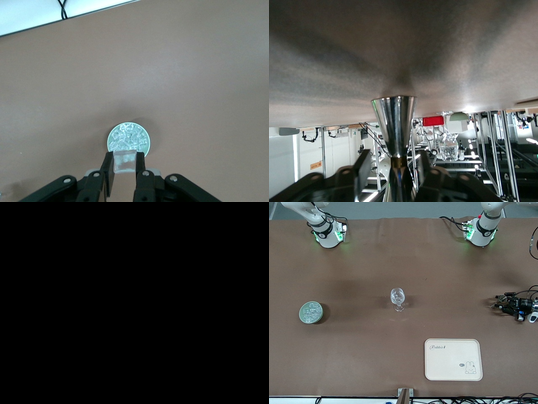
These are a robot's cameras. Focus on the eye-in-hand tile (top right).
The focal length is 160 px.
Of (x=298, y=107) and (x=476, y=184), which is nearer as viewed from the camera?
(x=476, y=184)

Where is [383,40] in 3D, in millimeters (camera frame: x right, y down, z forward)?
(-5, -15, 39)

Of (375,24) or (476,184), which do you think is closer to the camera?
(375,24)

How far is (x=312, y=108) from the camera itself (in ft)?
0.491

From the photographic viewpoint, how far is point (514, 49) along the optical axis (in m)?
0.051

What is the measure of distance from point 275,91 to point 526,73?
12.9 centimetres

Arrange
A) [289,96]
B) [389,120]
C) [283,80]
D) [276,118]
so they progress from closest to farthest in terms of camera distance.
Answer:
1. [283,80]
2. [289,96]
3. [389,120]
4. [276,118]

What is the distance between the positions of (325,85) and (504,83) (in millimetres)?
115

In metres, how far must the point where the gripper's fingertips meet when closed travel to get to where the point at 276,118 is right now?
0.181

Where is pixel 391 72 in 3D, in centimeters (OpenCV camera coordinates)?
(-0.5, -1.2, 6.5)

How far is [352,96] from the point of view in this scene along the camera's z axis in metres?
0.108

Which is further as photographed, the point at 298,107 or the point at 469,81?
the point at 298,107

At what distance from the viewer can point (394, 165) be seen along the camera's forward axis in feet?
0.436

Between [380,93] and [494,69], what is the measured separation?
69 mm

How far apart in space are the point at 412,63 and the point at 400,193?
0.345 ft

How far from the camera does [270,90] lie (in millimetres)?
74

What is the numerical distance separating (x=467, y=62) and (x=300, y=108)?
0.480 ft

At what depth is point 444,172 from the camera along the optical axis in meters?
0.118

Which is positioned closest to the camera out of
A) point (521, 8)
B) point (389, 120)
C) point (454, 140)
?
point (521, 8)

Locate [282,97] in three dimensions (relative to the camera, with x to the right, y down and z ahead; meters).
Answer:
(-0.068, -0.003, 0.091)

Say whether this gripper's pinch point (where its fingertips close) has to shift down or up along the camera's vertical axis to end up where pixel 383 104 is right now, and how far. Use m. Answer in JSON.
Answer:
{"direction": "up", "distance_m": 0.061}

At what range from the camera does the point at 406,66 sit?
5.9 centimetres

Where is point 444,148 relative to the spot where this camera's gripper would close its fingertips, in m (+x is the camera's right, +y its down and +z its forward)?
(0.174, 0.123, 0.498)

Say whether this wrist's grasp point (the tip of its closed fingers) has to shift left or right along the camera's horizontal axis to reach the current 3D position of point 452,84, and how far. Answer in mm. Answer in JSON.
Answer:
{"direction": "right", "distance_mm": 40}

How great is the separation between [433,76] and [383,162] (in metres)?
1.215

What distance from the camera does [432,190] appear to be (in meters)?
0.089

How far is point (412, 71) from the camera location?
0.066 meters
